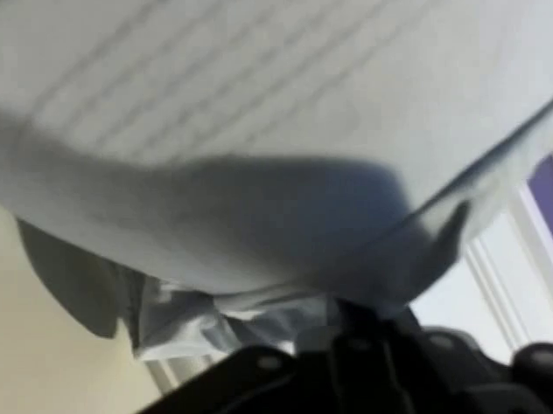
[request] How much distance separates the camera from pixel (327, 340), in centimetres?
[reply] 13.6 centimetres.
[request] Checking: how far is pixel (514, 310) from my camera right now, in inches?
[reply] 21.6 inches.
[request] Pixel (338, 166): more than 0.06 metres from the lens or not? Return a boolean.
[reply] True
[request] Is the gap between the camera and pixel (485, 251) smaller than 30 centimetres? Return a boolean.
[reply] False
